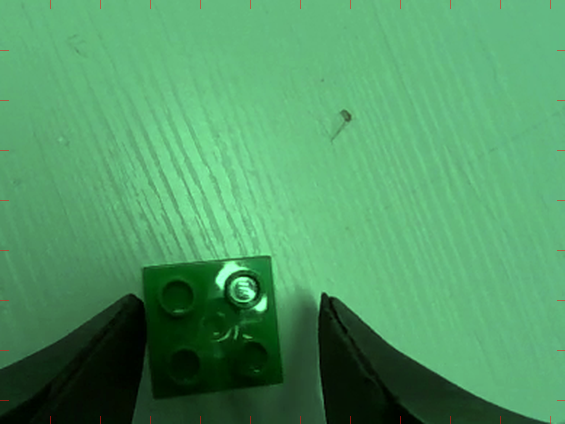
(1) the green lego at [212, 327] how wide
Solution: ~3.0 cm
